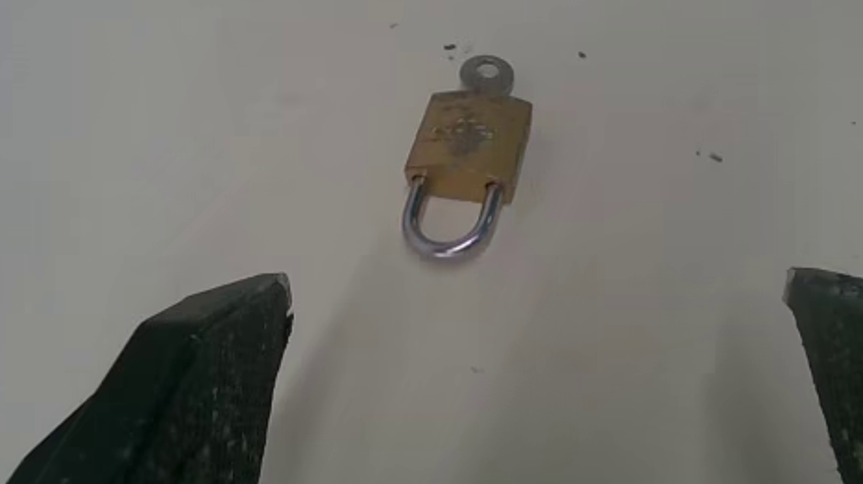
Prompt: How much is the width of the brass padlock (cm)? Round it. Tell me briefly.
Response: 2 cm or so.

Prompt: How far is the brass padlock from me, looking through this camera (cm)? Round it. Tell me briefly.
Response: Maybe 16 cm.

